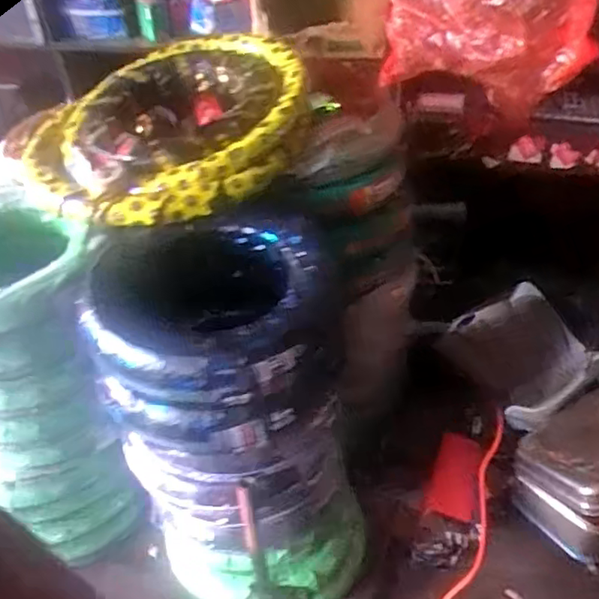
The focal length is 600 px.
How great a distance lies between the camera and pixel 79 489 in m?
1.234

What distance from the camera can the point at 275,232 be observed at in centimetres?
100.6

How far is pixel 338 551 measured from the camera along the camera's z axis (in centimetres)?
130.0

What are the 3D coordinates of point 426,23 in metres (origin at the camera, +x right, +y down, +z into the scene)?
(0.319, -0.692, 1.501)

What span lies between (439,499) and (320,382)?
0.761 metres

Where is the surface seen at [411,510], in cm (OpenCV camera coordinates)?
(27.4, 51.4, 146.3)

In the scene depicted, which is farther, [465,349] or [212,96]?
[465,349]

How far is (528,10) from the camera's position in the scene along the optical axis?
51.43 inches

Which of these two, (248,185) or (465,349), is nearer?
(248,185)

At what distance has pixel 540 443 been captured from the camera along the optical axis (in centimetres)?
144.5

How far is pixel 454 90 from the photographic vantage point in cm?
154.1

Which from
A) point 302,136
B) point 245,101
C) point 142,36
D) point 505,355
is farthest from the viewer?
point 142,36

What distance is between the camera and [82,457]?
45.74 inches

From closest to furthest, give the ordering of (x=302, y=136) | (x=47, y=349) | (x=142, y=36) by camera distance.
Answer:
(x=47, y=349)
(x=302, y=136)
(x=142, y=36)

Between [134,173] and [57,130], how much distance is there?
30.2cm

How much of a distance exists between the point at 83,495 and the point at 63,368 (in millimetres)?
435

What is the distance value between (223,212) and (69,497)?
2.250ft

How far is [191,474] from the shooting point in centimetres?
93.7

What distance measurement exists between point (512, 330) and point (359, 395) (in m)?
0.528

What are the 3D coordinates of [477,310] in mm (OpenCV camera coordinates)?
(607, 37, 2039)

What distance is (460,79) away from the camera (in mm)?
1519

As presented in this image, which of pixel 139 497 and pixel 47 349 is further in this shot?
pixel 139 497

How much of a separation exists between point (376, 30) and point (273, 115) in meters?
0.739
